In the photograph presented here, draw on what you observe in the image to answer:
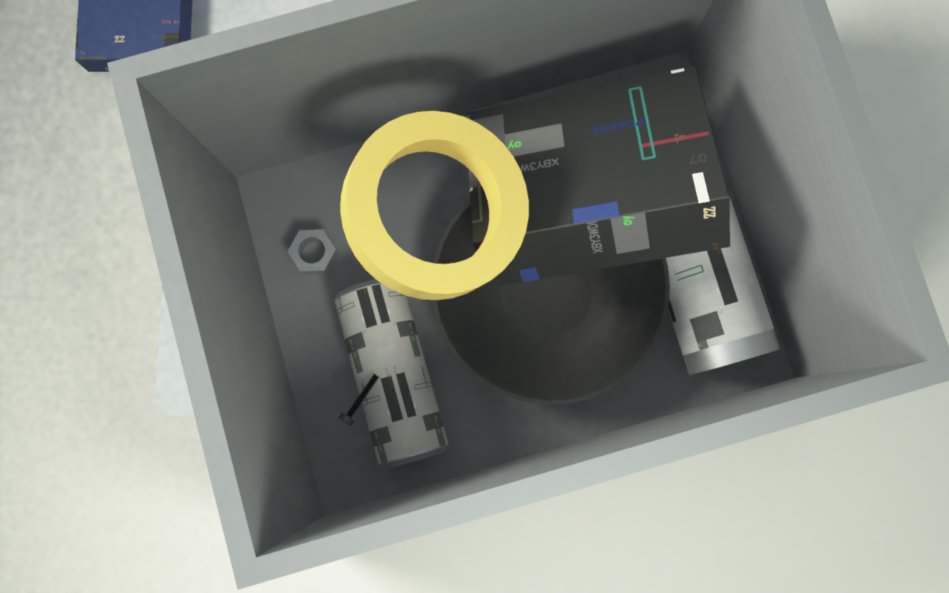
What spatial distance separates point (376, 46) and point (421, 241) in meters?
0.19

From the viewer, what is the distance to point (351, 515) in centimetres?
61.2

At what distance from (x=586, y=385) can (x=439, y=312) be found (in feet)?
0.39

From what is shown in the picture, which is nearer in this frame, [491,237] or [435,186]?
[491,237]

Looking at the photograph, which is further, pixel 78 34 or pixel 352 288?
pixel 78 34

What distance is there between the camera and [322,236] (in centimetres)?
71.9

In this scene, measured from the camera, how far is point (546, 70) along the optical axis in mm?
707

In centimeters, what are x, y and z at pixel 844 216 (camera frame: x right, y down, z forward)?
(21.9, -4.7, 55.3)

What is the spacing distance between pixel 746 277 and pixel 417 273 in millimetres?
259

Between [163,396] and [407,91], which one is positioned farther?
[163,396]

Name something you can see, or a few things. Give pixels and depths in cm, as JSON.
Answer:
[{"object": "can", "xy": [398, 369], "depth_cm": 67.0}]

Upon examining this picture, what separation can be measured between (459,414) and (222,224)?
0.743ft

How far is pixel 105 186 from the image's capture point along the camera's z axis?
746mm

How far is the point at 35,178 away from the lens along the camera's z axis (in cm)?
74.8

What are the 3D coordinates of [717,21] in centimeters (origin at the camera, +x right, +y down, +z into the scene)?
(17.3, -19.6, 66.6)

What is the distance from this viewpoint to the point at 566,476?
0.50 metres

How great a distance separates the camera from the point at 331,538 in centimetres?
49.4

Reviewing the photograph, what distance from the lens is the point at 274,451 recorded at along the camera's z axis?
0.60m
